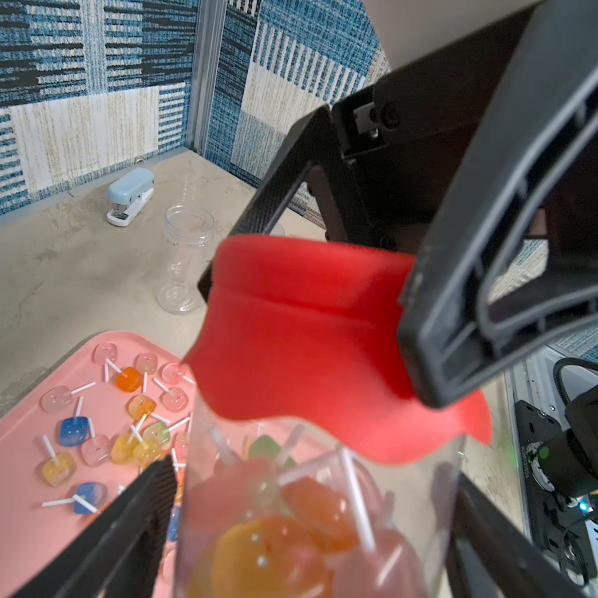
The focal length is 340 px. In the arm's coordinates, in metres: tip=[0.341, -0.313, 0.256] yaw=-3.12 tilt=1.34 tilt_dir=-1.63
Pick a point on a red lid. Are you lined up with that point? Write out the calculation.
Red lid: at (296, 352)
Spot straight below the gripper: (306, 479)
Offset right in the image: about -0.019 m
Offset up in the image: about -0.005 m (measured in the arm's xy plane; from this camera angle, the point appears above the landing spot)
Image right, in the arm's axes = (cos(yaw), sin(yaw)) = (cos(-3.12), sin(-3.12)) = (-1.000, -0.022)
Image up, in the arm's axes = (-sin(yaw), cos(yaw)) = (0.022, -1.000)
Move = offset right * image right + offset up * image up = -0.019 * (-1.000, -0.022) + (-0.005) * (0.022, -1.000) = (0.019, 0.005) m
New position = tip + move = (0.341, -0.313) + (0.019, 0.005) = (0.360, -0.308) m
Distance to move = sqrt(0.019^2 + 0.005^2) = 0.01965 m
Lined up (within 0.02 m)? 0.01965 < 0.02, so yes
